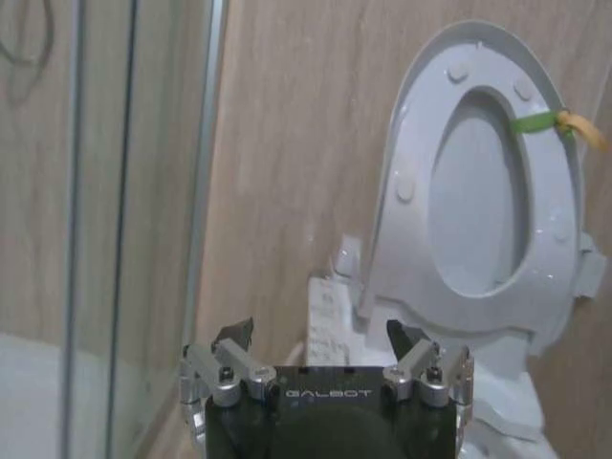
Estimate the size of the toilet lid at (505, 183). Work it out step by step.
Real span ≈ 37.7 cm
Edge pixels: (384, 166), (580, 195)
Span in the image = √((580 - 384)² + (195 - 166)²) = 198 px
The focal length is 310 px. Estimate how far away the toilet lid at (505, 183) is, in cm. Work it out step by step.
Depth = focal length × real span / span in the image = 310 × 37.7 / 198 = 59.0 cm
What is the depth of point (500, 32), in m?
0.623
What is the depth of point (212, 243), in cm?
92.6
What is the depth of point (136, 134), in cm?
54.1
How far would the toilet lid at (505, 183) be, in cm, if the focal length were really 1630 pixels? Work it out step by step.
Depth = focal length × real span / span in the image = 1630 × 37.7 / 198 = 310.4 cm
